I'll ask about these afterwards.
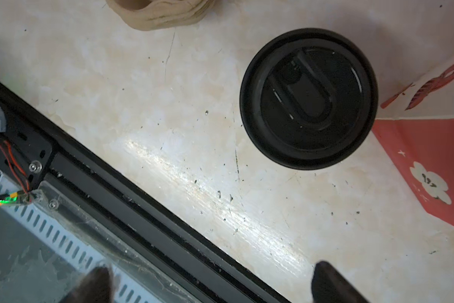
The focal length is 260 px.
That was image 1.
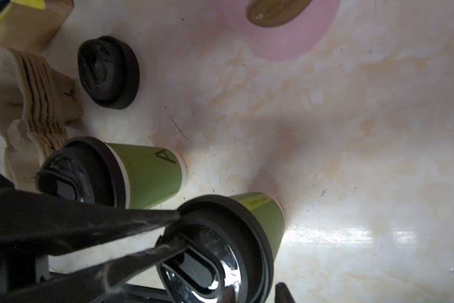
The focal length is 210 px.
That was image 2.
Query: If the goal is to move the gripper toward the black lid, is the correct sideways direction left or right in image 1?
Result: right
